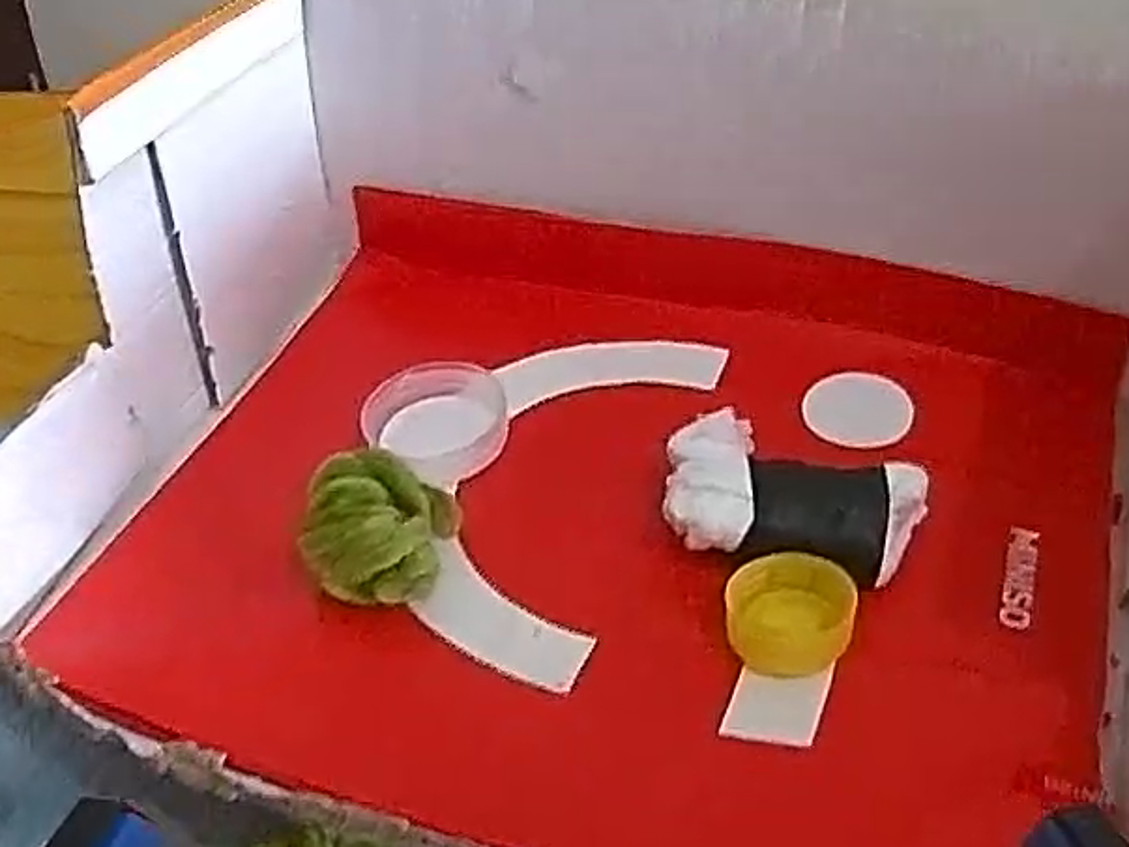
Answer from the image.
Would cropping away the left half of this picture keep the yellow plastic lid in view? yes
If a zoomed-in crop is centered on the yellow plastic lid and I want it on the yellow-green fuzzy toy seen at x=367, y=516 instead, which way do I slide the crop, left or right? left
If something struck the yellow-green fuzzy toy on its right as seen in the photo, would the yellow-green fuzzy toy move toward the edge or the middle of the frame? the edge
